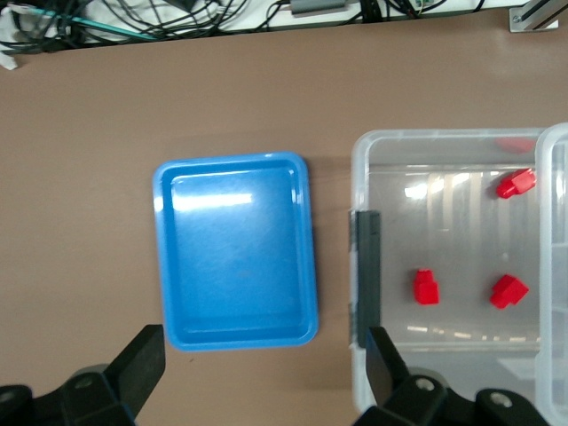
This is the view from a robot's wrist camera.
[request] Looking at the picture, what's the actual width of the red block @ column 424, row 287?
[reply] Probably around 4.0 centimetres.
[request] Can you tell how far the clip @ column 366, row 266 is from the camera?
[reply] Looks like 43.9 centimetres.
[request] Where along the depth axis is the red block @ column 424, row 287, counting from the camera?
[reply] It's about 57.2 centimetres away.
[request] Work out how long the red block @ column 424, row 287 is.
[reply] My estimate is 6.0 centimetres.
